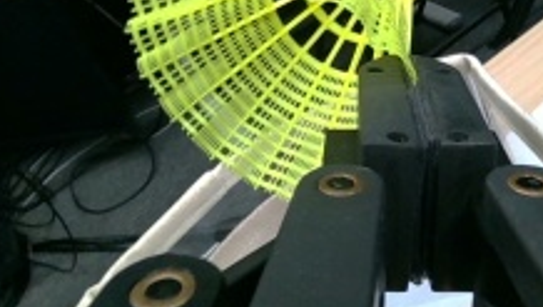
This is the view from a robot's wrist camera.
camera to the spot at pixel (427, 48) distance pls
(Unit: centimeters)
154.5 cm
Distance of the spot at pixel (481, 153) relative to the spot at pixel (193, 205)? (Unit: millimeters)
153 mm
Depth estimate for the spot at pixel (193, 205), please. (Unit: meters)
0.218 m
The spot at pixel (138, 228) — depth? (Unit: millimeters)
1500 mm
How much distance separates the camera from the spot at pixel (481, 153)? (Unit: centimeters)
8.0 cm
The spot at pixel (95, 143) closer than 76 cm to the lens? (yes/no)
no
